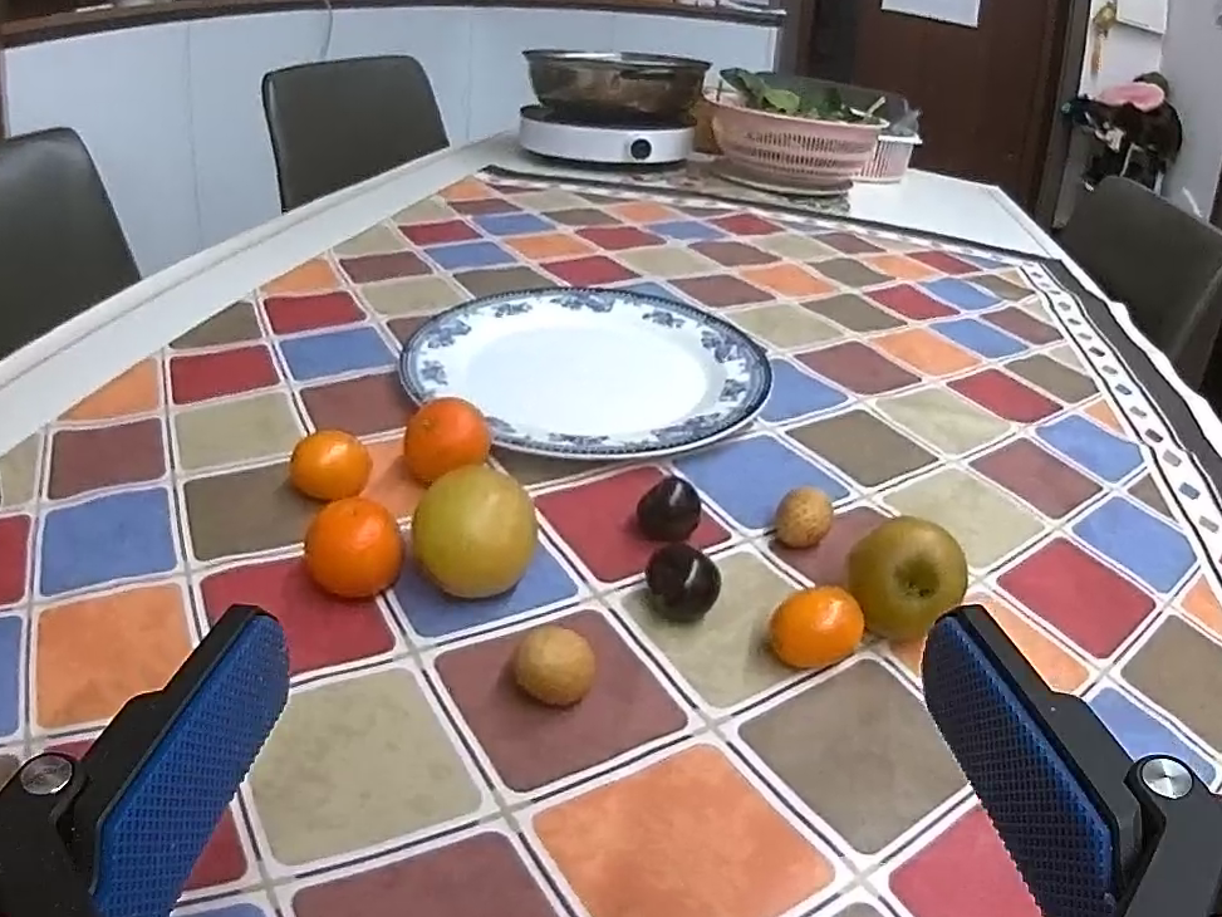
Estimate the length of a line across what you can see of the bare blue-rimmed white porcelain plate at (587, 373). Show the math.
True size ≈ 21.5 cm
Opposite edges: (399, 370), (771, 378)
Apparent size = sqrt((771 - 399)^2 + (378 - 370)^2) = 372 px
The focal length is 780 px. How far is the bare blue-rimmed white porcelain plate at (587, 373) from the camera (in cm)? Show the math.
Depth = focal length * true size / apparent size = 780 * 21.5 / 372 = 45.1 cm
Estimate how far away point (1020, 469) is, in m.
0.40
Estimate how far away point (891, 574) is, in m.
0.27
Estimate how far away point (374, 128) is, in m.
1.11
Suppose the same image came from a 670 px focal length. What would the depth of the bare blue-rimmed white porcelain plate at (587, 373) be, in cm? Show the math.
Depth = focal length * true size / apparent size = 670 * 21.5 / 372 = 38.7 cm
